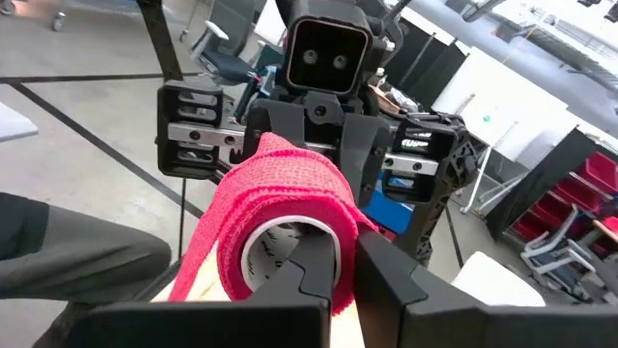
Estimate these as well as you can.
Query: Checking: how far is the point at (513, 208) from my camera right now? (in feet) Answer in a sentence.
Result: I'd estimate 13.4ft.
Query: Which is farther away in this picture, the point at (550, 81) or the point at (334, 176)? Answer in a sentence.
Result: The point at (550, 81) is more distant.
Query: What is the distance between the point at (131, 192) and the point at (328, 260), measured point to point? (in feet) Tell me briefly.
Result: Straight line: 6.6ft.
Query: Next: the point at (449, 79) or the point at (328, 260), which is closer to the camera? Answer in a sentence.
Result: The point at (328, 260) sits closer.
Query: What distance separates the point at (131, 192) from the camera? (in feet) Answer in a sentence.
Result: It's roughly 6.0ft from the lens.
